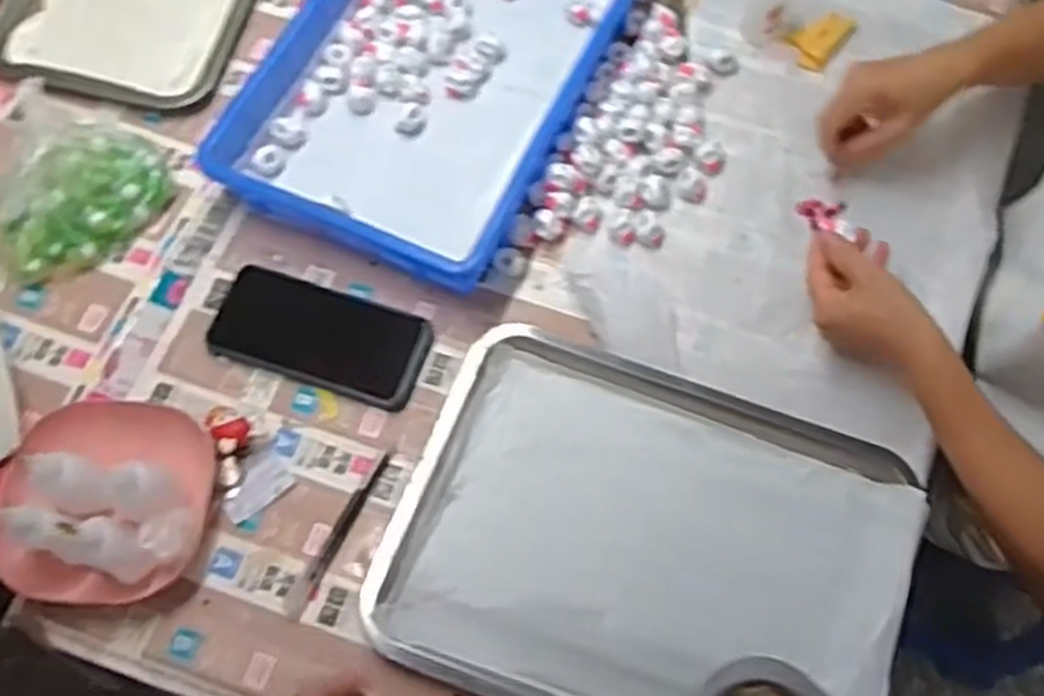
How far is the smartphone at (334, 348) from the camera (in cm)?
72.8
